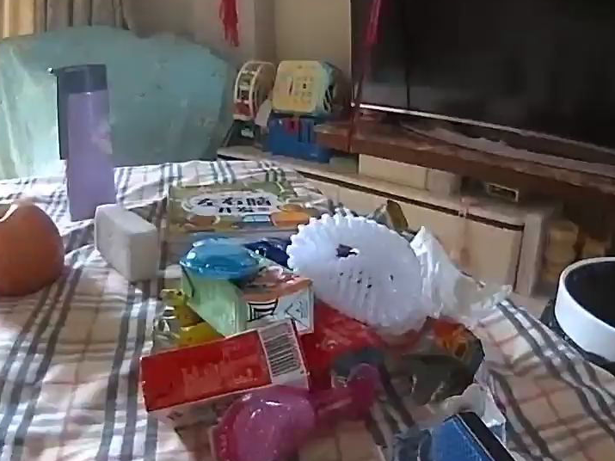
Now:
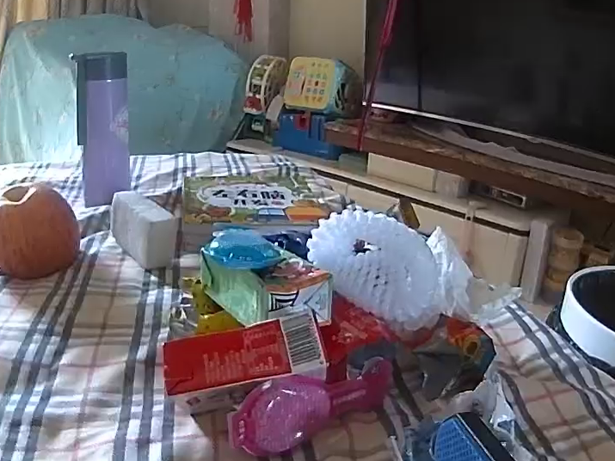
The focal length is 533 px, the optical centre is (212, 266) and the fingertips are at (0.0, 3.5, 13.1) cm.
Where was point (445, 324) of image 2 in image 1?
[432, 327]
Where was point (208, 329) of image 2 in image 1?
[189, 342]
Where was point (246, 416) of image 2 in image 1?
[227, 430]
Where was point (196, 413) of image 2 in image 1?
[179, 427]
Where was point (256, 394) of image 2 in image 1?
[237, 407]
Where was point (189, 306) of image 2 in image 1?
[172, 318]
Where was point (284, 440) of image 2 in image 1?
[267, 453]
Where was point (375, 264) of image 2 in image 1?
[357, 268]
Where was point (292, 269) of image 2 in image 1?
[271, 277]
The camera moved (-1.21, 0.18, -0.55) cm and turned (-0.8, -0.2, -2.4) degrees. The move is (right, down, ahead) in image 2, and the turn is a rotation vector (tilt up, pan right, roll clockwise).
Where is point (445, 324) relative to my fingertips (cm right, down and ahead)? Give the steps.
Match in image 1: (432, 327)
Lens distortion: too large to triangulate
Depth ≈ 29.6 cm
Right of the camera ≈ 14.0 cm
Down from the camera ≈ 3.5 cm
From the fingertips = (right, down, depth) - fingertips = (14.0, 3.5, 29.6) - (0.0, 3.5, 13.1) = (14.0, 0.0, 16.5) cm
Between the fingers? no
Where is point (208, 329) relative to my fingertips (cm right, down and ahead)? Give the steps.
Match in image 1: (189, 342)
Lens distortion: small
Without the rotation = (189, 342) rotated by (0.8, 0.2, 2.4) degrees = (188, 333)
Parallax in x = 188 - 208 = -20 px
Pixels from centre = 188 - 212 = -24 px
Depth = (focal length · move right - pixels from centre · move ahead) / parallax = (533 · (-1.21) - (-24) · (-0.55)) / (-20) = (-644.93 - 13.2) / (-20) = -658.13 / (-20) = 32.9 cm
Right of the camera = (x - centre x) · depth / focal length = (208 - 212) · 32.9 / 533 = -0.2 cm
Down from the camera = (y - centre y) · depth / focal length = (329 - 266) · 32.9 / 533 = 3.9 cm
From the fingertips = (right, down, depth) - fingertips = (-0.2, 3.9, 32.9) - (0.0, 3.5, 13.1) = (-0.2, 0.4, 19.8) cm
Between the fingers? no
